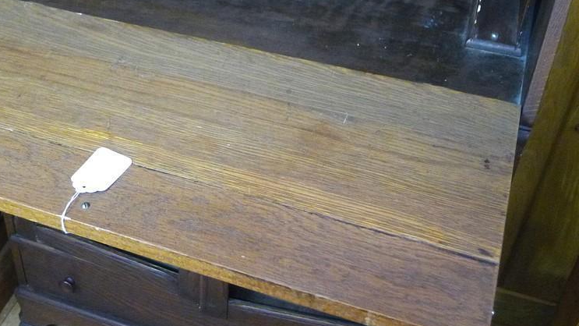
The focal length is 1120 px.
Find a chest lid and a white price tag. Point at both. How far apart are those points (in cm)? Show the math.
Chest lid: at (200, 158), depth ≈ 116.2 cm
White price tag: at (96, 176), depth ≈ 113.6 cm
Offset across the image ≈ 10.7 cm
Depth offset = 116.2 - 113.6 = 2.6 cm
Distance = √(offset across the image² + depth offset²) = √(10.7² + 2.6²) = 11.0 cm
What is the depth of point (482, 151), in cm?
116.7
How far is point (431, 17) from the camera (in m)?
1.379
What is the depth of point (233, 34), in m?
1.345
